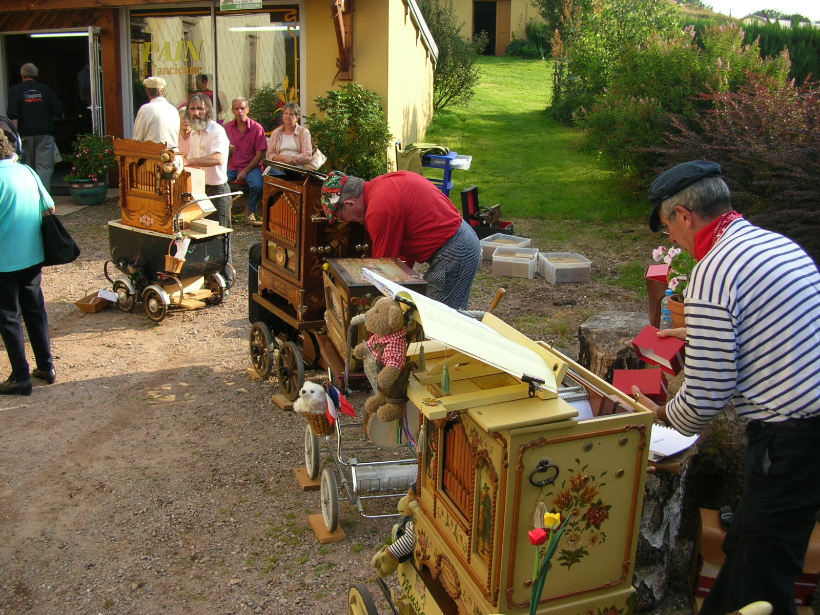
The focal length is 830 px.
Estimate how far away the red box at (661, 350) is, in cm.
250.0
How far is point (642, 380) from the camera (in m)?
2.15
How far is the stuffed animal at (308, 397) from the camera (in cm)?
342.0
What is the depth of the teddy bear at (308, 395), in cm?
342.0
